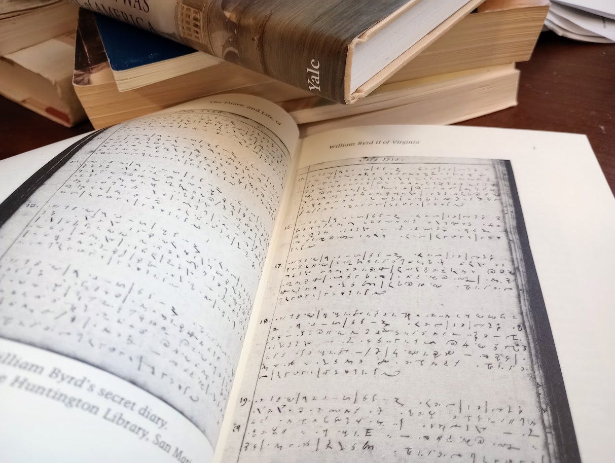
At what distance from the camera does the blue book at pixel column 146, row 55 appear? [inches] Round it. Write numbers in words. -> eighteen inches
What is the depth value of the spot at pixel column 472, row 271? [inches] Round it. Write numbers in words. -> sixteen inches
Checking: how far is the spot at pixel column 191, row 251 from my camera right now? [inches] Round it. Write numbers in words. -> fifteen inches
